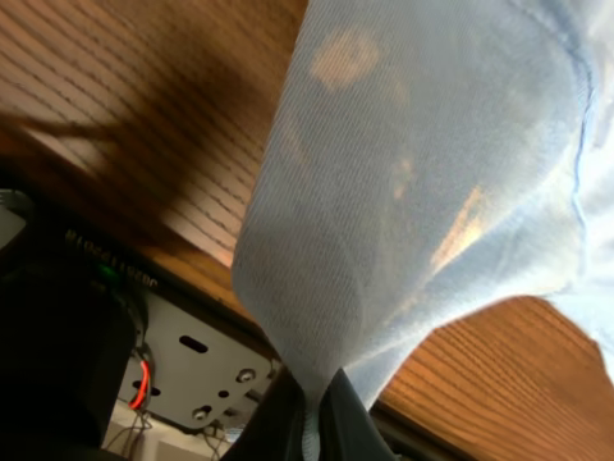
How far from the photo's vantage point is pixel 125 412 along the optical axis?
23.3cm

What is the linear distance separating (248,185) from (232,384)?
0.11 meters

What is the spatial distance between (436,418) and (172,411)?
0.645ft

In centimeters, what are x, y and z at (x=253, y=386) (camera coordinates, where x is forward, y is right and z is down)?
(23.4, -3.0, 8.7)

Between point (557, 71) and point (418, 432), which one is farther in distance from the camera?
point (418, 432)

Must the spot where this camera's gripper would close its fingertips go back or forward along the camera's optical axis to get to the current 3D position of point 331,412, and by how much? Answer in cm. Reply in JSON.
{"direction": "back", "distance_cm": 2.8}

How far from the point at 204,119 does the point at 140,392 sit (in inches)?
5.84

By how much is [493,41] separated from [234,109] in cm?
11.8

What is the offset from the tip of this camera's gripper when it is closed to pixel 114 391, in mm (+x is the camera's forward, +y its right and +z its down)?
(72, -78, 31)

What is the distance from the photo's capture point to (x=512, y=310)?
0.868 ft

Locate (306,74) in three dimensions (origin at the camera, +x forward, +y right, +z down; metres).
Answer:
(0.173, 0.000, -0.065)

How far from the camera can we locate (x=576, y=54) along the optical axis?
0.19 meters

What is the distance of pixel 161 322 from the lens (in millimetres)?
202

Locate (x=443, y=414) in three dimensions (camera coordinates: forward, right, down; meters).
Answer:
(0.311, 0.103, 0.139)

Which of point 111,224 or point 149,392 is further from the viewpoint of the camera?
point 149,392

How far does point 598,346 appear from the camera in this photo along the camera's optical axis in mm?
293

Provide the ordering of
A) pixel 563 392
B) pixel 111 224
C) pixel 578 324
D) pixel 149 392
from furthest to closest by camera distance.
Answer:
pixel 563 392 → pixel 578 324 → pixel 149 392 → pixel 111 224

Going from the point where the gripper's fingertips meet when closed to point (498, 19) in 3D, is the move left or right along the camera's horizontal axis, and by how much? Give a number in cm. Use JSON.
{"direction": "right", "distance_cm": 8.2}

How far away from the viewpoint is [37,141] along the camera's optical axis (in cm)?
17.9

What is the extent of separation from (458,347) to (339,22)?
0.705ft

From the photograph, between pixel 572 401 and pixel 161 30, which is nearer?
pixel 161 30

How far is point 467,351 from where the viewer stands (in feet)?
0.92

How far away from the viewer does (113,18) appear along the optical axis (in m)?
0.16

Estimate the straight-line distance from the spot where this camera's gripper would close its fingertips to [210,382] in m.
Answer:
0.15

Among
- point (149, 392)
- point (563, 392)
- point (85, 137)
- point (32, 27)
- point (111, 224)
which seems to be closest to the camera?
point (32, 27)

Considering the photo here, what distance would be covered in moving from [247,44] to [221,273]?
0.12 m

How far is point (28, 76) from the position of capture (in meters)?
0.17
